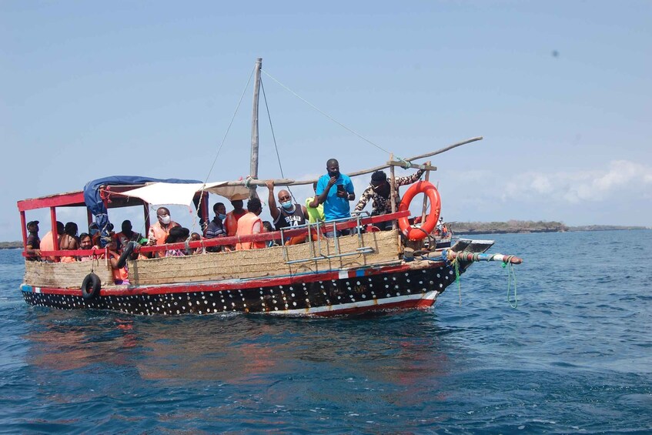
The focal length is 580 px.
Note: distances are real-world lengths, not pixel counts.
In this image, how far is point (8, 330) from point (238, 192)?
18.7 feet

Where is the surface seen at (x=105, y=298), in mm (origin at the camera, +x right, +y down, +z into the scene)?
(-4961, 1815, 12953)

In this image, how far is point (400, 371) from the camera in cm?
730

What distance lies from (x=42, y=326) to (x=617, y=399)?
11056 mm

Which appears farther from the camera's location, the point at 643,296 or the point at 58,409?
the point at 643,296

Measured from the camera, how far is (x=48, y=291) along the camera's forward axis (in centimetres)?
1439

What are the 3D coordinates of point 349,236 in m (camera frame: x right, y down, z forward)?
(0.42, 0.34, 10.22)

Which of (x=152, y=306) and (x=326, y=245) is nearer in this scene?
(x=326, y=245)

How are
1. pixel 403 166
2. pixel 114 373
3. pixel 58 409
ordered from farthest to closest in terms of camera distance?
pixel 403 166 > pixel 114 373 > pixel 58 409

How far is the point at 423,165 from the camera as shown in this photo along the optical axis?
1084cm

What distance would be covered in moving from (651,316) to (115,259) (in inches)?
447

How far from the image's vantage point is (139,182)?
13.7m

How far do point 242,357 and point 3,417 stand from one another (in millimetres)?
3061

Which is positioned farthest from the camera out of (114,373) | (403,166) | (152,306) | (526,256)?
(526,256)

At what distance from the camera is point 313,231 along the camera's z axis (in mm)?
10758

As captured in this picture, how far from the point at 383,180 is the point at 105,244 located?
6476 mm

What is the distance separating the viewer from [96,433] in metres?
5.78

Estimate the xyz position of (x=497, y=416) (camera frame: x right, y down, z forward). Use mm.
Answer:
(1697, 1971, 5703)

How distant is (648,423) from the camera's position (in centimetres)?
545

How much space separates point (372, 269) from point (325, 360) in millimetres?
2597

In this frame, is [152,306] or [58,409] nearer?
[58,409]

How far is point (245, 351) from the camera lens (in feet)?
28.4

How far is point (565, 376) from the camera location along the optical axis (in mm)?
6934
